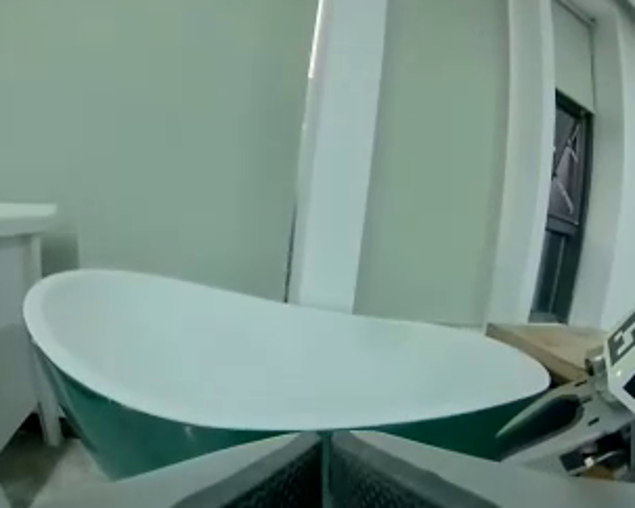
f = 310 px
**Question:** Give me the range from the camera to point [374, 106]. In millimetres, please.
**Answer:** Roughly 1044 millimeters.

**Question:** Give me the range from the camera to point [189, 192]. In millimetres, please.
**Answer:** Roughly 1024 millimeters.

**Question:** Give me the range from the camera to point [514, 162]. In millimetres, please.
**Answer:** Roughly 1310 millimeters.

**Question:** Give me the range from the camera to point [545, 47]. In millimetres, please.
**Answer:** Roughly 1164 millimeters.

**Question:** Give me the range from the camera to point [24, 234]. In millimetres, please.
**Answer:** Roughly 636 millimeters.

